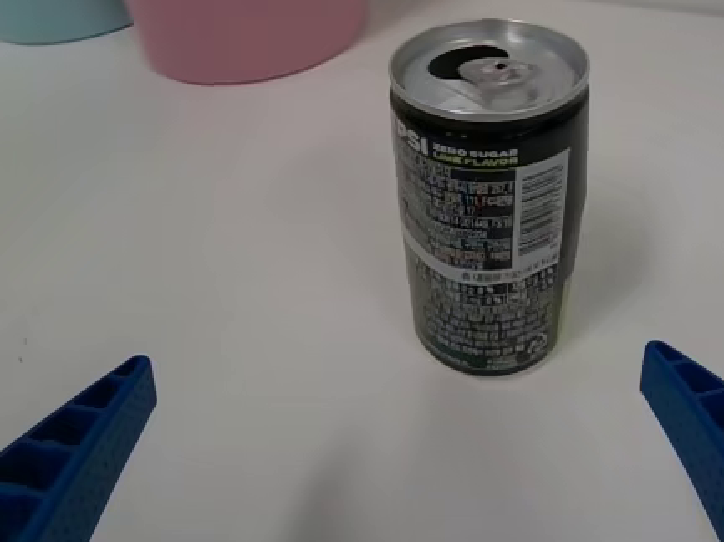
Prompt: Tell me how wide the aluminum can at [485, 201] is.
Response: About 5.3 centimeters

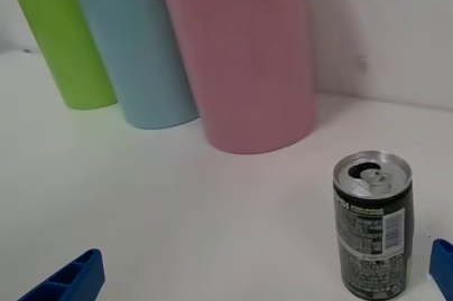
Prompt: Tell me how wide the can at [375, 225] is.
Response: About 5.4 centimeters

